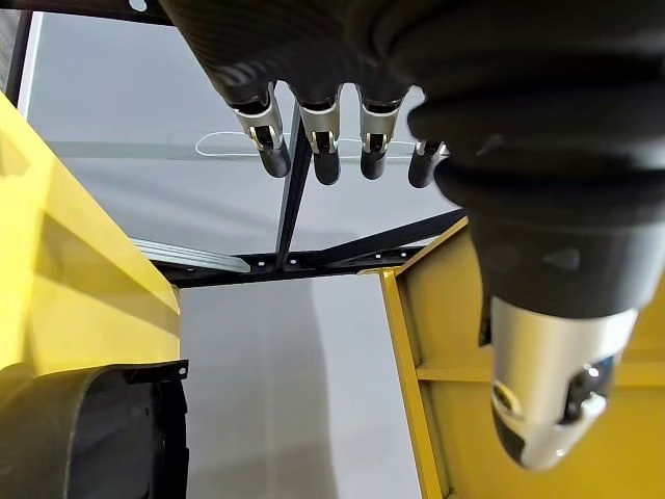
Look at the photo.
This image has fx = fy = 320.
- Tell me how far it is between the surface at [128, 425] and the surface at [313, 58]. [inches] A rough figure will do. Leave out the unit.
= 11
- Tell me how far it is between the surface at [72, 229] and the surface at [441, 442]. [inches] A rough figure will do. Leave out the unit.
= 19
- Tell me how far it is between the surface at [459, 297] and the surface at [572, 470]. [inches] A rough figure will do. Leave out the unit.
= 8
- Looking at this photo, is the surface at [128, 425] or the surface at [313, 58] farther from where the picture was taken?
= surface at [128, 425]
- Can you tell how far the surface at [441, 442] is from the camera, in inches? A rough figure will do. Leave out the unit.
= 18
